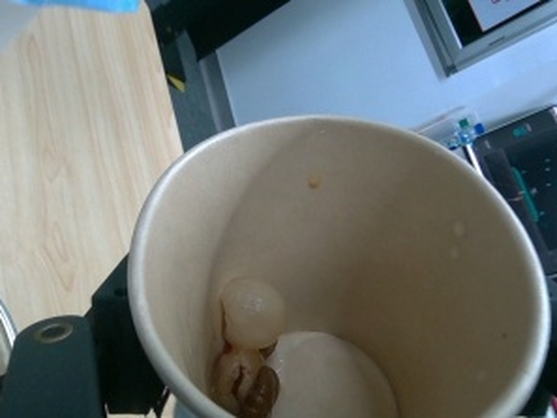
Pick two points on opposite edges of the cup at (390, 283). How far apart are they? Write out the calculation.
Actual size ~ 7.0 cm
Edges: (128, 283), (544, 283)
Size in the image = 544 - 128 = 416 px
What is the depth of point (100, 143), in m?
0.420
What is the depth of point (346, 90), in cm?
151.6
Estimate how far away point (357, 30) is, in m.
1.499
